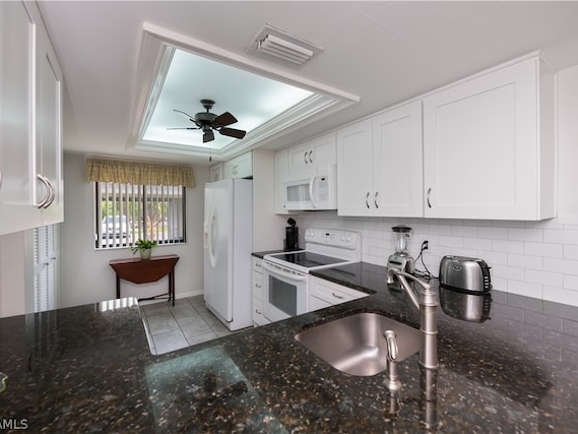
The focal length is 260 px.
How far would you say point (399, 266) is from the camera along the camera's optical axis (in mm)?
2078

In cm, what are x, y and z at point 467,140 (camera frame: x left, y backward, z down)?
(-107, -163, -46)

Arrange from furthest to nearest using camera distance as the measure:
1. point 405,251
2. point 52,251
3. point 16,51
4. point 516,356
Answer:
1. point 52,251
2. point 405,251
3. point 516,356
4. point 16,51

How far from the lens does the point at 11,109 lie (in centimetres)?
65

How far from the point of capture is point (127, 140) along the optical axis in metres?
2.98

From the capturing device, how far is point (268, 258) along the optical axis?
2.95m

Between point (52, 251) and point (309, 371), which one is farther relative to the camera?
point (52, 251)

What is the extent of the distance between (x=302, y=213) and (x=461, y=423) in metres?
2.94

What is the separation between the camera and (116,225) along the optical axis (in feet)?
13.0

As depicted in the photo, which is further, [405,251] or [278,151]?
[278,151]

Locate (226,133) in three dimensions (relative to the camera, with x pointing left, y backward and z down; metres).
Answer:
(0.59, -2.43, -0.77)

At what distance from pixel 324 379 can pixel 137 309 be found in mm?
1075

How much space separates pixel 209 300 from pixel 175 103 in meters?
2.65

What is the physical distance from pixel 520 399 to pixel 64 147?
455cm

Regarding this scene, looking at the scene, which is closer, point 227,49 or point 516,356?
point 516,356

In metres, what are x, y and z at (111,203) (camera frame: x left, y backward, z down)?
(2.71, -3.93, -0.20)

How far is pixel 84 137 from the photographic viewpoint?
9.34 feet

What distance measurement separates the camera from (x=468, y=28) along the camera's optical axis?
1198 millimetres

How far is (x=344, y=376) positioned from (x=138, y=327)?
91 cm

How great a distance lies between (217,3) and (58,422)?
141cm

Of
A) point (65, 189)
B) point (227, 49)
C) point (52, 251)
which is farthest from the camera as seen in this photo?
point (65, 189)

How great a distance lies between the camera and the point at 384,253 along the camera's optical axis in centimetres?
246

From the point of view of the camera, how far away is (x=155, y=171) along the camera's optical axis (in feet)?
13.6
